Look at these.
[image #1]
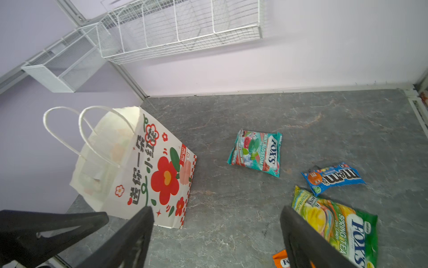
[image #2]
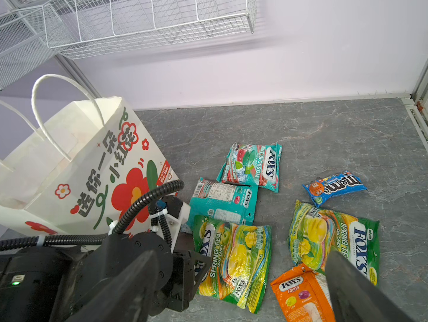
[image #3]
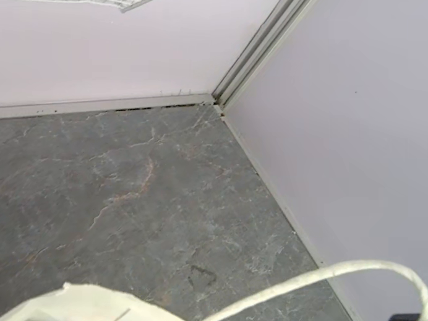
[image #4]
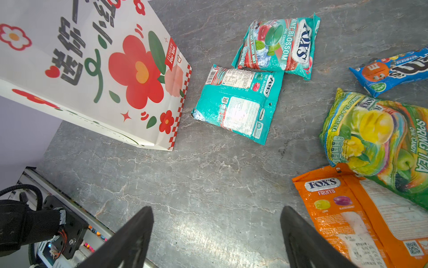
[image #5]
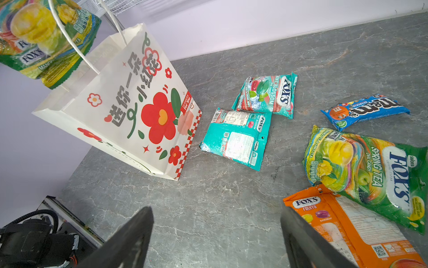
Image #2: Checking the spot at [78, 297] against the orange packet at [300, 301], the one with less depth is the spot at [78, 297].
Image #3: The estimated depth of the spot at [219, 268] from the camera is twenty-five inches.
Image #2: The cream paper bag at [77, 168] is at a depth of twelve inches.
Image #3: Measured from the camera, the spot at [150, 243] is twenty-three inches away.
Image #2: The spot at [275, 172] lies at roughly nineteen inches from the camera.
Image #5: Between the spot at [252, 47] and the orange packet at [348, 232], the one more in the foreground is the orange packet at [348, 232].
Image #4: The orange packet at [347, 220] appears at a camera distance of seven inches.
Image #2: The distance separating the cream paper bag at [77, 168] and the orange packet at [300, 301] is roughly fifteen inches.
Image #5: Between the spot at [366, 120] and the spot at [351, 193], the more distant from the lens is the spot at [366, 120].
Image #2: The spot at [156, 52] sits twenty-seven inches from the camera.
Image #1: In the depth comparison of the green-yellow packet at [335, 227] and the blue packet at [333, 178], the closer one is the green-yellow packet.
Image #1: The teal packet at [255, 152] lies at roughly eighteen inches from the camera.
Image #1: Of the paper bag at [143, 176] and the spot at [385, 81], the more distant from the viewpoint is the spot at [385, 81].
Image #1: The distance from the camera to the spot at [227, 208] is sixteen inches.
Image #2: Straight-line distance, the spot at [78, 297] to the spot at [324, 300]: thirteen inches.
